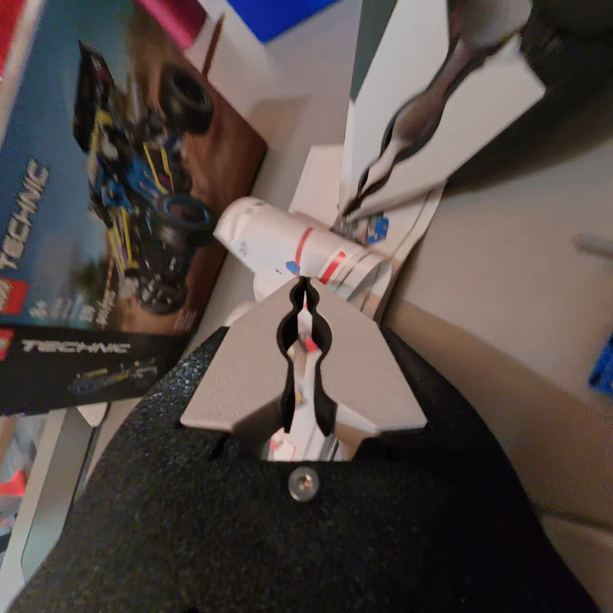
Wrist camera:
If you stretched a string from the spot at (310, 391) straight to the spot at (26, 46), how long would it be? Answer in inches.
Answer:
8.7 inches
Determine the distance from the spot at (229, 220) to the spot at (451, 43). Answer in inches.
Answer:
5.1 inches
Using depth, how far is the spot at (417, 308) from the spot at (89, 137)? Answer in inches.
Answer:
8.2 inches
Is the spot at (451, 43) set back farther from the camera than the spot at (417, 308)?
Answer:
Nope
